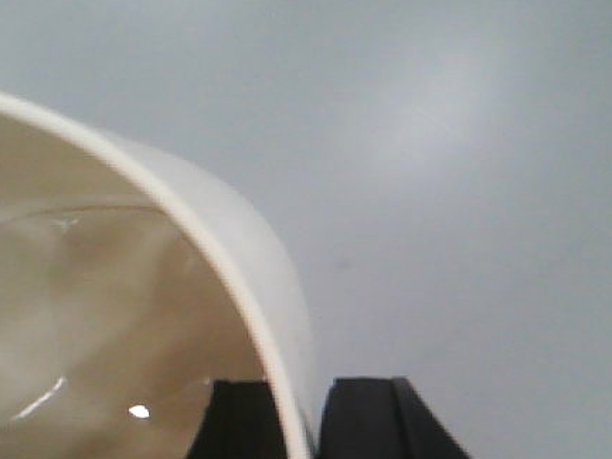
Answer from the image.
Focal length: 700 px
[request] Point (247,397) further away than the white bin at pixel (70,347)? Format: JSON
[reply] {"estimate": false}
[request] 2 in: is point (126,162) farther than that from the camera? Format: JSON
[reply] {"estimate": true}
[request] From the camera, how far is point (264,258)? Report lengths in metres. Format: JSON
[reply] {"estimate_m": 0.288}
